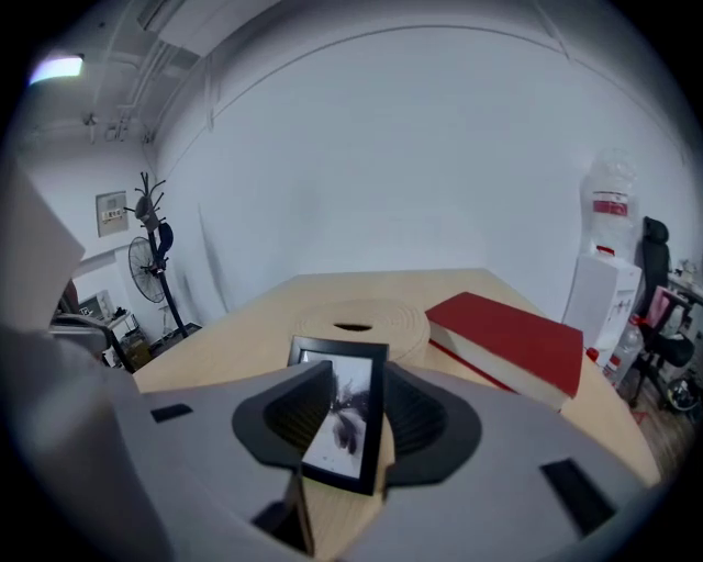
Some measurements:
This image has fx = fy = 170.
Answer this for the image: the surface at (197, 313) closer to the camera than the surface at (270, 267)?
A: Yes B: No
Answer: B
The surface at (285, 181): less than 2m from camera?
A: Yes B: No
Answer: A
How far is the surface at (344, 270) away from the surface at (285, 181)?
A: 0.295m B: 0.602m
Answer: B
